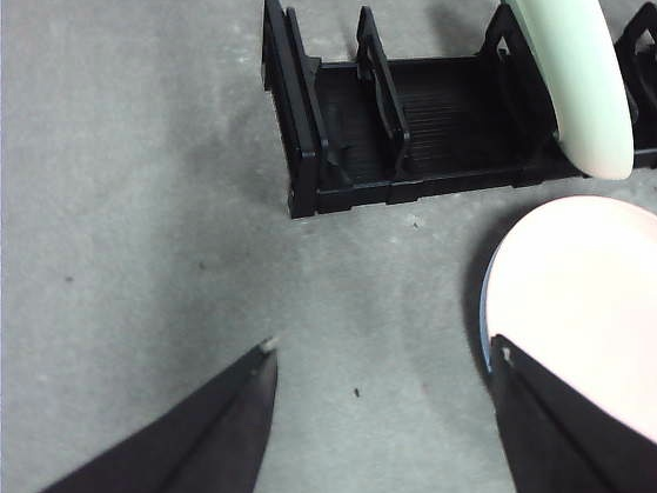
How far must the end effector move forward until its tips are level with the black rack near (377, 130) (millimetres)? 286
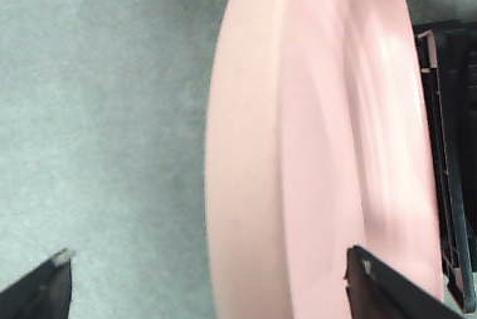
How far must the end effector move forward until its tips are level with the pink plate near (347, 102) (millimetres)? 116
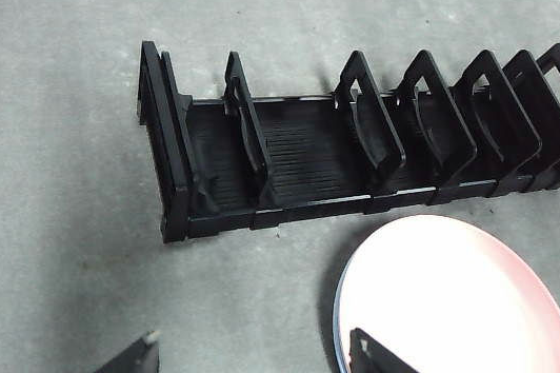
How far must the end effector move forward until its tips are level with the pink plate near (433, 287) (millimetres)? 248
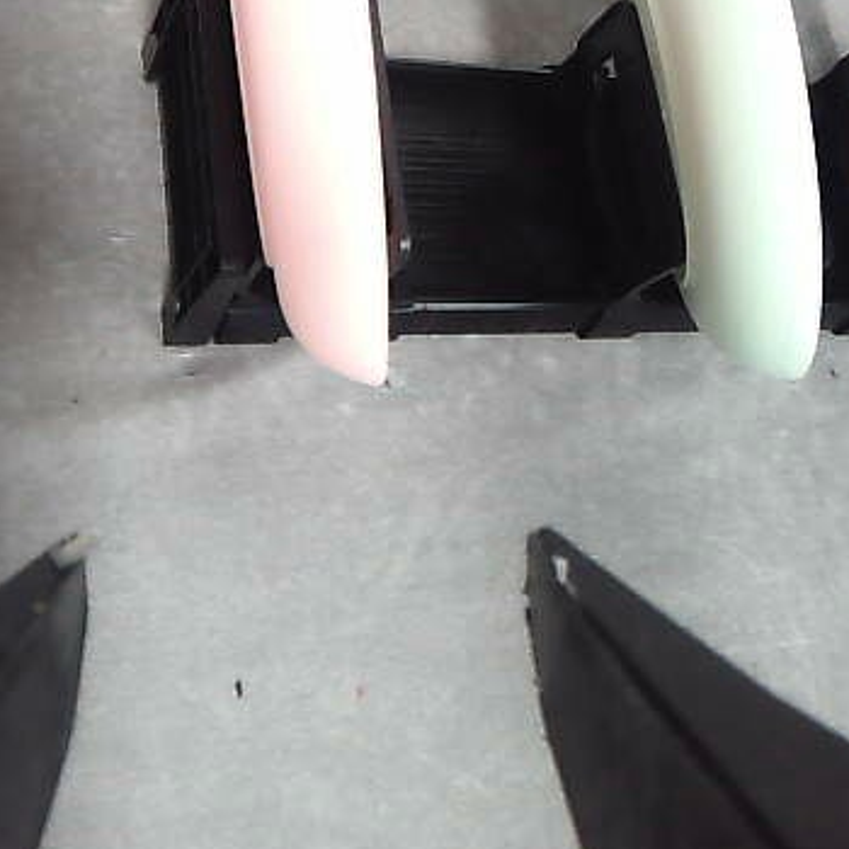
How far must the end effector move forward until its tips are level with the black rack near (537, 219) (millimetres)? 333
